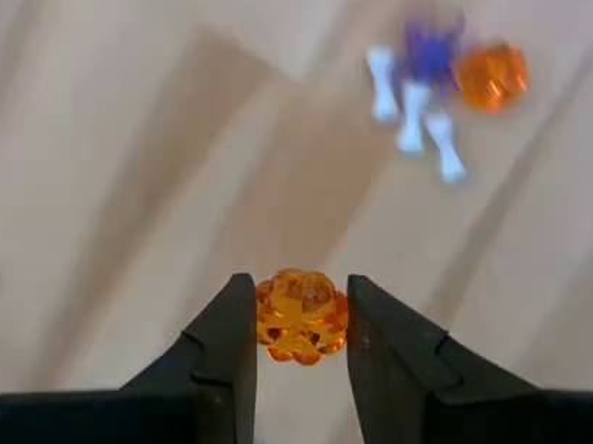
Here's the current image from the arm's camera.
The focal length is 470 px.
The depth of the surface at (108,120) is 0.17 m.
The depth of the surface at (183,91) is 0.17 m.
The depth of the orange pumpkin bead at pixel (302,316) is 0.11 m.
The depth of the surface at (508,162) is 0.19 m.
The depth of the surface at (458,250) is 0.19 m.
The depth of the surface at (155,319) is 0.19 m.
